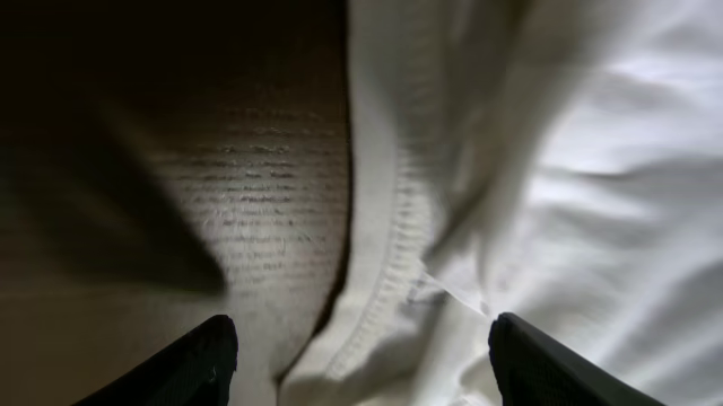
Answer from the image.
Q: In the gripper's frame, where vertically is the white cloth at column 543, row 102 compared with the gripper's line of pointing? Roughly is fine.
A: A correction of 5 cm up.
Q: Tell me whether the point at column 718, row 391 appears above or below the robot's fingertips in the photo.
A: The point at column 718, row 391 appears below the robot's fingertips in the photo.
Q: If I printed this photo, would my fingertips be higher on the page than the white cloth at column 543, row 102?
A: No.
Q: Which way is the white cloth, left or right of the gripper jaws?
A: Looks like right.
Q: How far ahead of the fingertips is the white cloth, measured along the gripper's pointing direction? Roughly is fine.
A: Around 2 cm forward.
